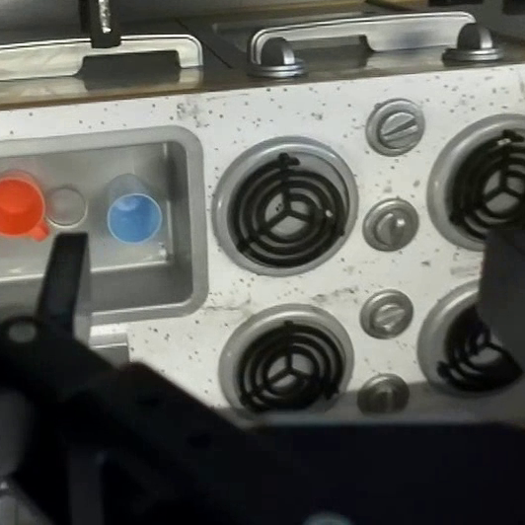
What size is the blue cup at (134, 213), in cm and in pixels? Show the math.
True size ≈ 6.4 cm
Edges: (134, 176), (134, 243)
Apparent size = 243 - 176 = 67 px
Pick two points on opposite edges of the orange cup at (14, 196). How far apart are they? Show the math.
True size ≈ 6.1 cm
Edges: (14, 171), (14, 236)
Apparent size = 236 - 171 = 65 px
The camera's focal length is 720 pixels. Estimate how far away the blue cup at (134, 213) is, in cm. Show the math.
Depth = focal length × true size / apparent size = 720 × 6.4 / 67 = 68.8 cm
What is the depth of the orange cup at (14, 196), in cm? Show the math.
Depth = focal length × true size / apparent size = 720 × 6.1 / 65 = 67.6 cm
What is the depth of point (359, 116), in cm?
61.2
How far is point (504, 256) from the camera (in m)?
0.15
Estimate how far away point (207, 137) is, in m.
0.61
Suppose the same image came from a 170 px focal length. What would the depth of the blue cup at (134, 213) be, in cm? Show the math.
Depth = focal length × true size / apparent size = 170 × 6.4 / 67 = 16.2 cm
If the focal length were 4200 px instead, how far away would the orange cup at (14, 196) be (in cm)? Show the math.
Depth = focal length × true size / apparent size = 4200 × 6.1 / 65 = 394.2 cm
